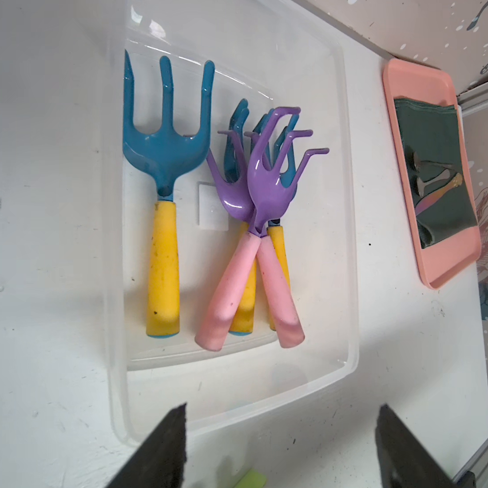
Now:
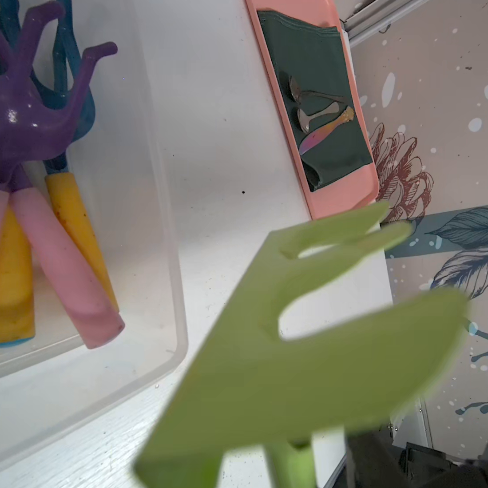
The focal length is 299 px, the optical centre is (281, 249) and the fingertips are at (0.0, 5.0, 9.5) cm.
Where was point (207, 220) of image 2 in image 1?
[344, 264]
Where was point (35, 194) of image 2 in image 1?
[269, 240]
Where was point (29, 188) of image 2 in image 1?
[267, 236]
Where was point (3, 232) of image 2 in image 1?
[252, 263]
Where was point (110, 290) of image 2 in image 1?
[295, 309]
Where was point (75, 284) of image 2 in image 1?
[284, 302]
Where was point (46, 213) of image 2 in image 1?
[273, 253]
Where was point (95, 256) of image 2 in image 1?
[289, 284]
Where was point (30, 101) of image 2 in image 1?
[277, 181]
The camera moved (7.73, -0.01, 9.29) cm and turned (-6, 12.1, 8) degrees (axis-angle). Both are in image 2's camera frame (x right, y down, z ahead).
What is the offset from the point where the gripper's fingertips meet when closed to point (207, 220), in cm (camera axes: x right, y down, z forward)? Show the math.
Match in image 1: (344, 264)
Lens distortion: small
Corrected for the turn = (344, 264) rotated by (6, -12.1, -8) degrees = (279, 228)
Parallax in x = 279 − 207 = 72 px
Pixels from centre = 279 − 281 = -2 px
Depth = (focal length × move right − pixels from centre × move ahead) / parallax = (299 × 7.73 − (-2) × 9.29) / 72 = (2311.27 − (-18.58)) / 72 = 2329.85 / 72 = 32.4 cm
Right of the camera = (x − centre x) × depth / focal length = (207 − 281) × 32.4 / 299 = -8.0 cm
Down from the camera = (y − centre y) × depth / focal length = (220 − 249) × 32.4 / 299 = -3.1 cm
Offset = (right, down, depth) − fingertips = (-8.0, -3.1, 32.4) − (0.0, 5.0, 9.5) = (-8.0, -8.1, 22.9) cm
Between the fingers? no
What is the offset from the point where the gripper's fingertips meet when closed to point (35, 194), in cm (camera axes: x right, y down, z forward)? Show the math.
Match in image 1: (269, 240)
Lens distortion: small
Corrected for the turn = (269, 240) rotated by (6, -12.1, -8) degrees = (201, 214)
Parallax in x = 201 − 35 = 166 px
Pixels from centre = 201 − 281 = -80 px
Depth = (focal length × move right − pixels from centre × move ahead) / parallax = (299 × 7.73 − (-80) × 9.29) / 166 = (2311.27 − (-743.2)) / 166 = 3054.47 / 166 = 18.4 cm
Right of the camera ≈ -15.1 cm
Down from the camera ≈ -3.2 cm
Offset = (right, down, depth) − fingertips = (-15.1, -3.2, 18.4) − (0.0, 5.0, 9.5) = (-15.1, -8.2, 8.9) cm
Between the fingers? no
